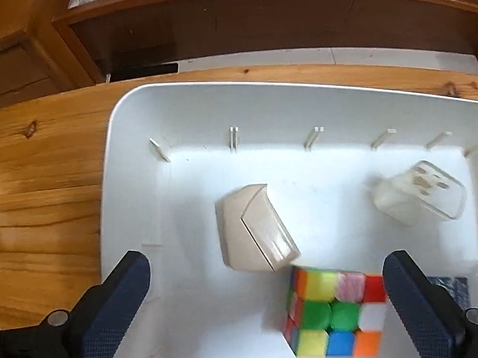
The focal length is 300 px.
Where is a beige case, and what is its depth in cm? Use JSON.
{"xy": [258, 244], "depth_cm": 19.1}
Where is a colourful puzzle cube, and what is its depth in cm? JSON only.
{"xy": [336, 312], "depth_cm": 15.5}
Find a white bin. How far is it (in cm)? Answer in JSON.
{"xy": [204, 351], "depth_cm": 18.9}
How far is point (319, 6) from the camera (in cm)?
77.5
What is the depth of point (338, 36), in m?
0.95
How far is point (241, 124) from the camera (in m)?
0.19
